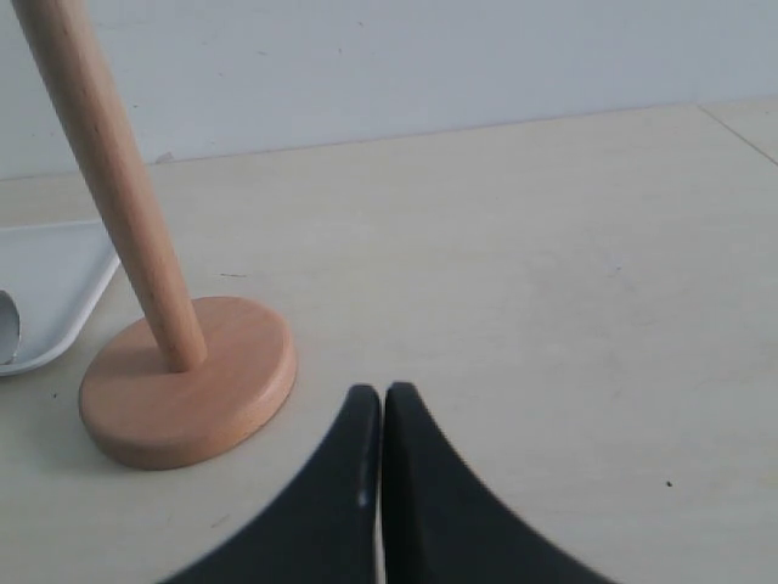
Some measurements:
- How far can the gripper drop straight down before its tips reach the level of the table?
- ~17.1 centimeters
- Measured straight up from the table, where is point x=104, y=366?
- ~2.1 centimeters
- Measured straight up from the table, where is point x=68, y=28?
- ~22.0 centimeters
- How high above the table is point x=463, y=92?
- ~4.3 centimeters
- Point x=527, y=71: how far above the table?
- ~5.8 centimeters
